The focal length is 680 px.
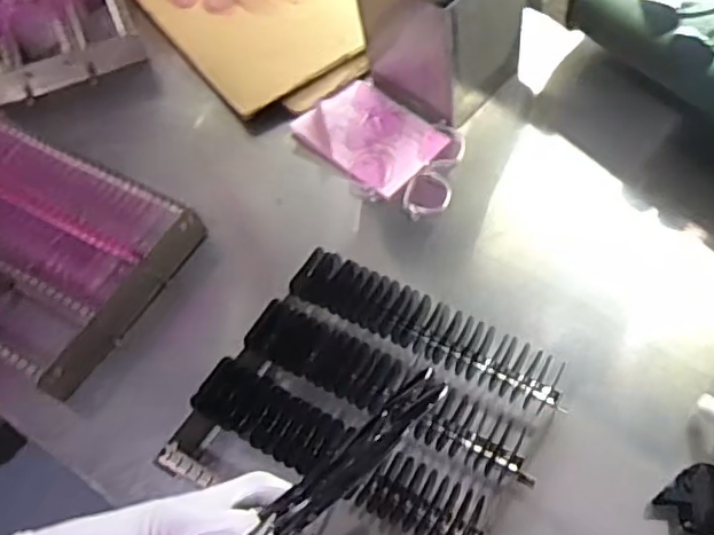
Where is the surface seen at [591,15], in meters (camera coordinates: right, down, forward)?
(0.299, -0.321, 0.838)

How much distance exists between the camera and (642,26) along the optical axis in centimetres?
80.3

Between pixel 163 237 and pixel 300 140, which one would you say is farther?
pixel 300 140

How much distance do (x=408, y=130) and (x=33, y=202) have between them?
447 millimetres

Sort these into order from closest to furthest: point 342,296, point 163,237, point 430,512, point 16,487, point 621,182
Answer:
point 430,512
point 342,296
point 163,237
point 621,182
point 16,487

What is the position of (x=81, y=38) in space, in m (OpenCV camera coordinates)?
(-0.382, -0.325, 1.055)

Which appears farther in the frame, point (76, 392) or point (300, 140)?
point (300, 140)

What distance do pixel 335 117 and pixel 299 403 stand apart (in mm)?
417

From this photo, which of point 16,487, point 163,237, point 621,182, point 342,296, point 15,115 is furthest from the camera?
point 16,487

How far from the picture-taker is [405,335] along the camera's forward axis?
2.259 feet

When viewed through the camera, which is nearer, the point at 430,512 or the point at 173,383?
the point at 430,512

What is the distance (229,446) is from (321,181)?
0.373 metres

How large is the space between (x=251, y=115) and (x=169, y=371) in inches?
13.94

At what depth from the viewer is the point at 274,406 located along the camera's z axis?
661 mm

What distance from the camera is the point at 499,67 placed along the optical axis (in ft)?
2.956

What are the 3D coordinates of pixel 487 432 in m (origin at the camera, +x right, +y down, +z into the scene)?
(0.124, 0.155, 0.626)

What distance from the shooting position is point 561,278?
800mm

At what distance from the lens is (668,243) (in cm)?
80.2

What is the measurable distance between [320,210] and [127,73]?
38.1 cm

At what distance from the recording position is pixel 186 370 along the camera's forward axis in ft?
2.823

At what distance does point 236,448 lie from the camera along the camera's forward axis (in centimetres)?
75.8

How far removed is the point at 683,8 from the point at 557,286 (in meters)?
0.370

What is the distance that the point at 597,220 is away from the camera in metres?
0.857
